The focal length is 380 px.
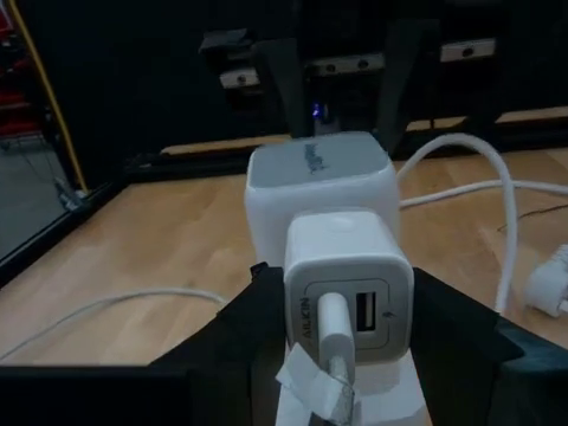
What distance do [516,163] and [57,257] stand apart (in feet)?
1.816

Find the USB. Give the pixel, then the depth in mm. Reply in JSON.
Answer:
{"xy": [335, 335], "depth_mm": 84}

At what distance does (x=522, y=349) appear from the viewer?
0.192 feet

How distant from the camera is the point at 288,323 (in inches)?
3.70

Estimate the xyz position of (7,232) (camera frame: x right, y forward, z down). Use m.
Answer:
(-1.776, 2.549, 0.127)

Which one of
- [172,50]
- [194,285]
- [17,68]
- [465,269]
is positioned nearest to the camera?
[465,269]

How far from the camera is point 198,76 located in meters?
1.073

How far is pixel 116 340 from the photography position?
0.983 ft

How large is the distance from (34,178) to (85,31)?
2872mm

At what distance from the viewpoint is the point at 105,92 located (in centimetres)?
117.4

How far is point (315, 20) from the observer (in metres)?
0.234

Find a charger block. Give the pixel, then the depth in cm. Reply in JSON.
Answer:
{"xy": [347, 297], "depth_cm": 9.2}

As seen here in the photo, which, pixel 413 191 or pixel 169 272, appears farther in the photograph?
pixel 413 191

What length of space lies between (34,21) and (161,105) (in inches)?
16.59

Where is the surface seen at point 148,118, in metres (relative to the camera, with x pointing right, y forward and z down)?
(-0.405, 1.175, -0.282)

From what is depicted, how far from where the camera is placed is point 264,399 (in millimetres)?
71

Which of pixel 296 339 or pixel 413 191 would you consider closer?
pixel 296 339

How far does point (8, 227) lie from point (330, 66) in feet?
9.829

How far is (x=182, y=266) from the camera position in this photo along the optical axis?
0.376 m
